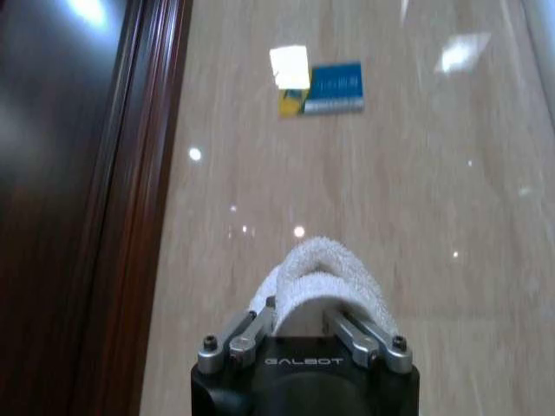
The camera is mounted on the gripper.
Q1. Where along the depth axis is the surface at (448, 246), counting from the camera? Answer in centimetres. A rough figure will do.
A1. About 34 cm

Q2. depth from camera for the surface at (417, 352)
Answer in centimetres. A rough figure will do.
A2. About 31 cm

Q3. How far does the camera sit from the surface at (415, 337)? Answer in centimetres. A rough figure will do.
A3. About 32 cm

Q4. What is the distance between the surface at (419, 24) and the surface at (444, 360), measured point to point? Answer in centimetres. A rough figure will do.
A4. About 37 cm

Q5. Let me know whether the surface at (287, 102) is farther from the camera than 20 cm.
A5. Yes

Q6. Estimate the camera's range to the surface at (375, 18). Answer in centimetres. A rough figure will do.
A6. About 46 cm

